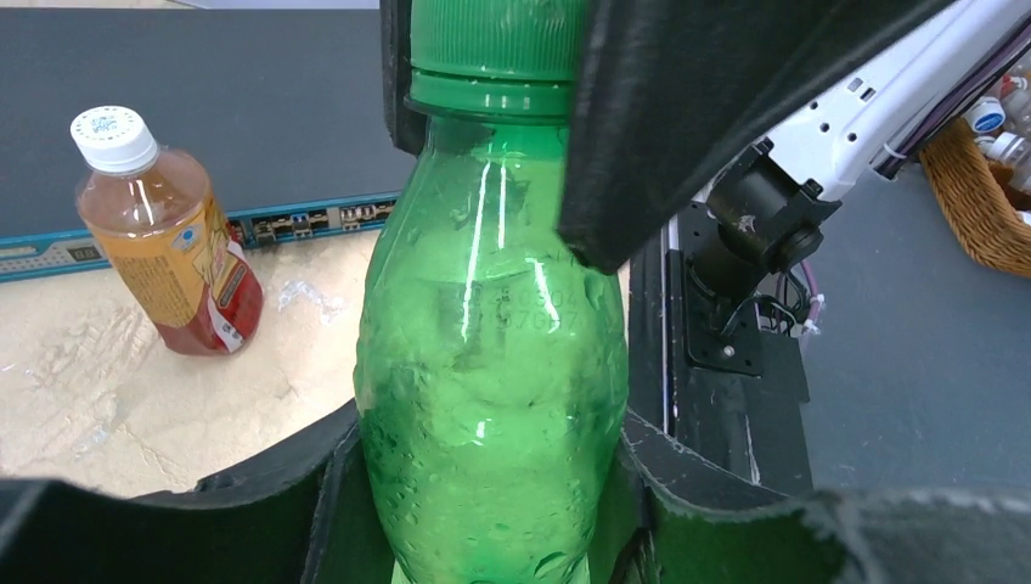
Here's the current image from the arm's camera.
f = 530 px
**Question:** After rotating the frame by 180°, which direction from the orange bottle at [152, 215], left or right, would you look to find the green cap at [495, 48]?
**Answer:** left

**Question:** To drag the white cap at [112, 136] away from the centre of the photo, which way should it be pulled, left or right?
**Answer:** left

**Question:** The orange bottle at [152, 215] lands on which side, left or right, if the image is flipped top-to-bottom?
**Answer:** left

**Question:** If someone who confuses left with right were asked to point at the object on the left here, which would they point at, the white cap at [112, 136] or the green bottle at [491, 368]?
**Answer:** the green bottle

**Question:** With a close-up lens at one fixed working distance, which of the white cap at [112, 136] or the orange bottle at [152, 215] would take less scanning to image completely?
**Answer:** the white cap

